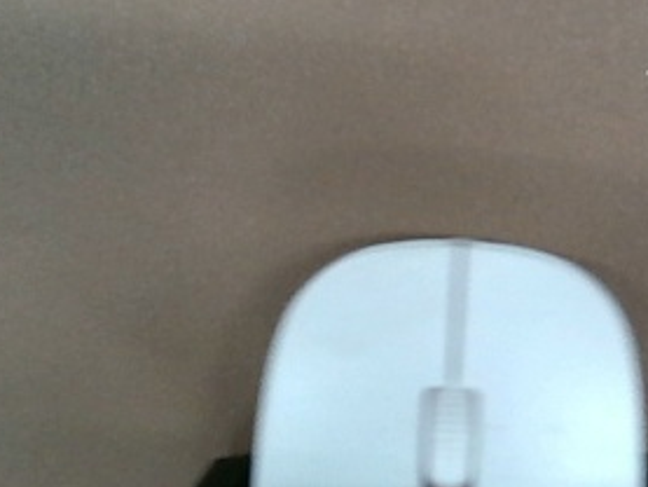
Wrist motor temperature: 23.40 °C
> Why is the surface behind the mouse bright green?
It isn't green; the surface is a plain brown.
> Tell me the distance from the viewpoint to the spot at x=560, y=453. Answer in inches. A rough figure will do. Return JSON.
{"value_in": 5}
> How far back from the white mouse seen at x=445, y=464 is the spot at x=106, y=371 along the optical axis (inches)? A rough figure will do. Return JSON.
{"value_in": 1}
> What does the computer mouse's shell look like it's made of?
Smooth plastic
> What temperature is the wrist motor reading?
The wrist motor is reading 23.40 °C.
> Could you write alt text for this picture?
A slightly blurry close-up of a computer mouse with a scroll wheel on a plain surface.
> What distance separates the spot at x=455, y=368 from the camera (inches)? A rough figure will do. Return JSON.
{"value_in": 5}
> Let me know the depth of the spot at x=207, y=232. Answer in inches. A rough figure will do. Return JSON.
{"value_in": 6}
